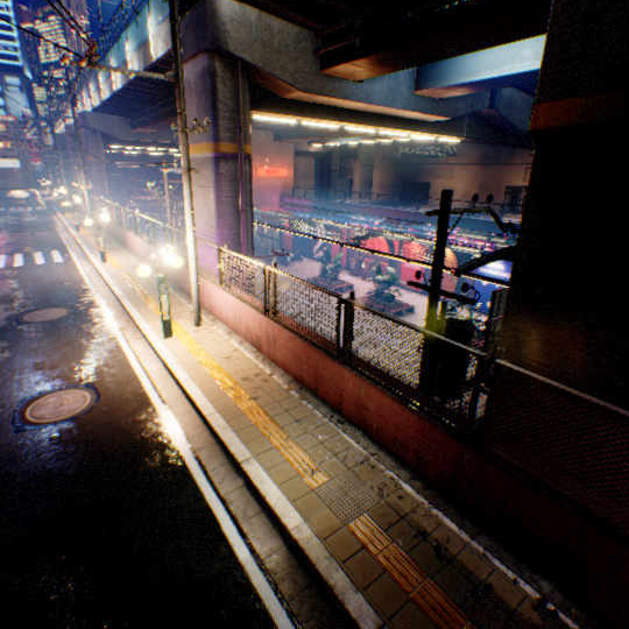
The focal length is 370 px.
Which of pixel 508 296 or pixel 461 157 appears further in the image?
pixel 461 157

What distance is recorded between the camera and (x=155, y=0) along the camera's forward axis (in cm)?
1647

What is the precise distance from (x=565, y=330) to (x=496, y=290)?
12.3m

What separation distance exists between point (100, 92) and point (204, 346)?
3216cm

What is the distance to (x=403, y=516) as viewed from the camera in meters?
4.93

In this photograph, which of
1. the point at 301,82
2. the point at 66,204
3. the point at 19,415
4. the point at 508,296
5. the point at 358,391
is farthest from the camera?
the point at 66,204

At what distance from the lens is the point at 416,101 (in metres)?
16.9

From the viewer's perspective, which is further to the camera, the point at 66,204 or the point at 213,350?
the point at 66,204

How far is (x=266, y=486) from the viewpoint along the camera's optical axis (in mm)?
5339

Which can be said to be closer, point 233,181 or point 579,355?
point 579,355

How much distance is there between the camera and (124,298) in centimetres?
1255

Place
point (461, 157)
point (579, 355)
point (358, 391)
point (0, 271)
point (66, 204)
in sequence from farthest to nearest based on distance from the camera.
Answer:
point (461, 157)
point (66, 204)
point (0, 271)
point (358, 391)
point (579, 355)

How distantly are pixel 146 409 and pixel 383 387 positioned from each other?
4.60 meters

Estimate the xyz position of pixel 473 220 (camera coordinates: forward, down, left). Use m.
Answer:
(28.14, -7.23, -12.21)

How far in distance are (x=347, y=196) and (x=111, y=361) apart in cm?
6911

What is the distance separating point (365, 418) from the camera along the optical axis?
246 inches

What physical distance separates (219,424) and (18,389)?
4.63 meters

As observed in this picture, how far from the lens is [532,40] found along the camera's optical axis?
1251 centimetres

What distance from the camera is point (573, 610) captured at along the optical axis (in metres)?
3.93

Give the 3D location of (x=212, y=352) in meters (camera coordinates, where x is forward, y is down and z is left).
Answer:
(9.06, 0.89, 2.45)

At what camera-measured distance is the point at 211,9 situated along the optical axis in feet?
36.3

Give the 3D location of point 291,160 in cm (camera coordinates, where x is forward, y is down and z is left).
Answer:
(4875, -2069, 302)

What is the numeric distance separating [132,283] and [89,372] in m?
6.47
